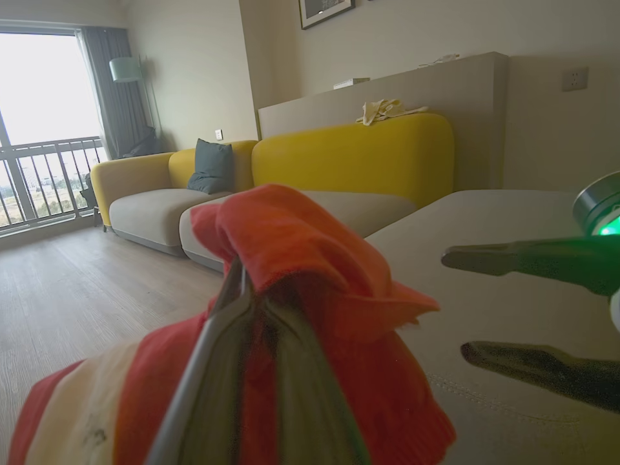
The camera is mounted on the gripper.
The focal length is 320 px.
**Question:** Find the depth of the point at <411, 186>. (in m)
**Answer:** 1.379 metres, roughly.

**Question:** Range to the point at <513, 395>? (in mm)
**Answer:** It's 386 millimetres away.

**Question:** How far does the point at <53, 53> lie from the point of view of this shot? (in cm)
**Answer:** 289.0 centimetres or so.

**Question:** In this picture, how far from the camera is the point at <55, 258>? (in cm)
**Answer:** 218.3 centimetres.

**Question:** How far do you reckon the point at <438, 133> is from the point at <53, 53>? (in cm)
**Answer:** Best guess: 384.0 centimetres.

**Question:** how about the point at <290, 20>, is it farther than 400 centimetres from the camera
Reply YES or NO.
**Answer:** NO.

